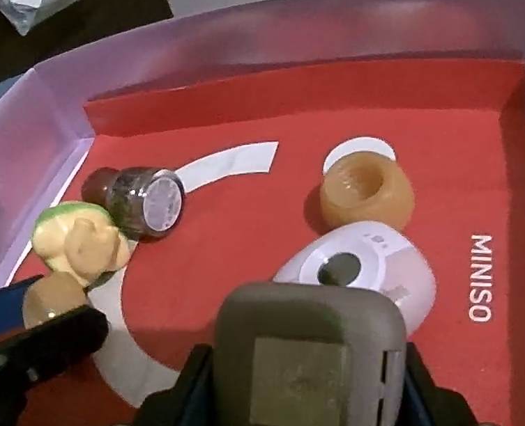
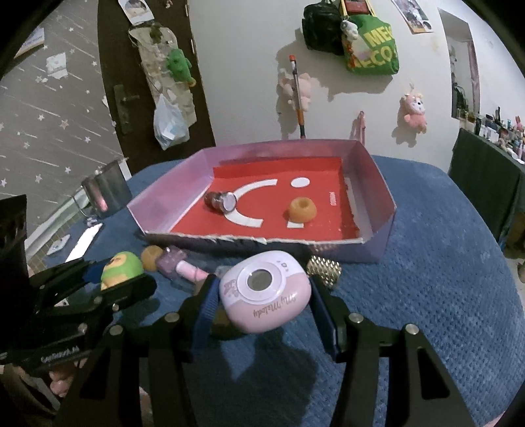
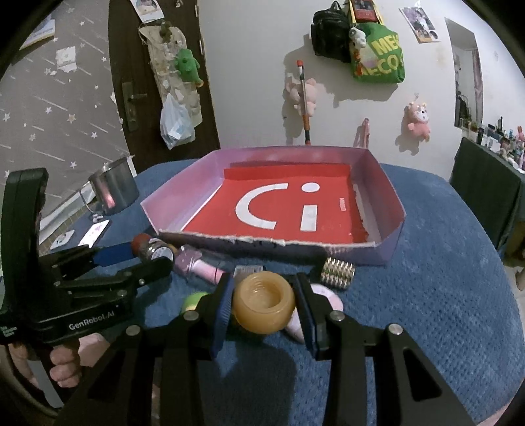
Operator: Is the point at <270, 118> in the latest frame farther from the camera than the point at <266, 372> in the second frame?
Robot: Yes
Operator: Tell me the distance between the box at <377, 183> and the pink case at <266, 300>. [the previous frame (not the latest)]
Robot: About 186 millimetres
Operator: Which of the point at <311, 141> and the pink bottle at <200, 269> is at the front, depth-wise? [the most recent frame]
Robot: The pink bottle at <200, 269>
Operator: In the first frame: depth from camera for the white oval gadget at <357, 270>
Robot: About 124 millimetres
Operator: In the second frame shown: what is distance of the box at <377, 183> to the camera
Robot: About 199 millimetres
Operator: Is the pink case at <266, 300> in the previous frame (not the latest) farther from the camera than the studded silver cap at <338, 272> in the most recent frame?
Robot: No
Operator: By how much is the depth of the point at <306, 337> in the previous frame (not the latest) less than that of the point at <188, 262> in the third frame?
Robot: 73 millimetres
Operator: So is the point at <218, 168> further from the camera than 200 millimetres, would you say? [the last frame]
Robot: Yes
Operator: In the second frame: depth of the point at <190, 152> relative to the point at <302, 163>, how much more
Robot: About 841 millimetres
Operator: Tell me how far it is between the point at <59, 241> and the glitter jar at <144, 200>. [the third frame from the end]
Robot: About 41 millimetres
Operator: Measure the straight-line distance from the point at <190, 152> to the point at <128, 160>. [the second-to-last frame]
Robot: About 502 millimetres
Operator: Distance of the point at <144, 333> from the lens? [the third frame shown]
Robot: About 62 millimetres
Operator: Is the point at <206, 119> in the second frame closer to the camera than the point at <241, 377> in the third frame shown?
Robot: No
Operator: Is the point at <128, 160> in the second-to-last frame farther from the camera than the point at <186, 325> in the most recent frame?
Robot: Yes
